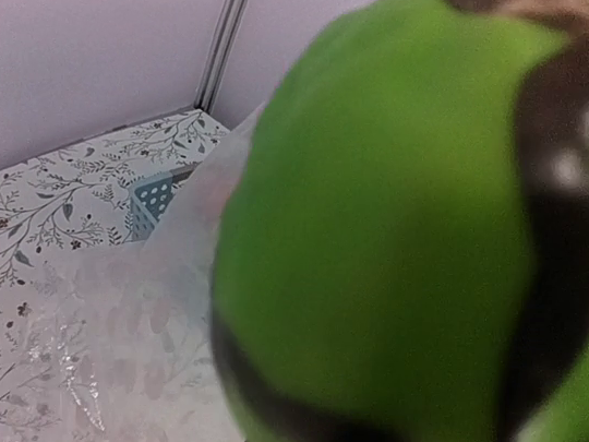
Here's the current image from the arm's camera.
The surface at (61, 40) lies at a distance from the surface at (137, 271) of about 33.8 cm.
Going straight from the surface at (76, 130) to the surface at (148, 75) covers 16.2 cm.
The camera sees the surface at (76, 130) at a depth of 52.8 cm.
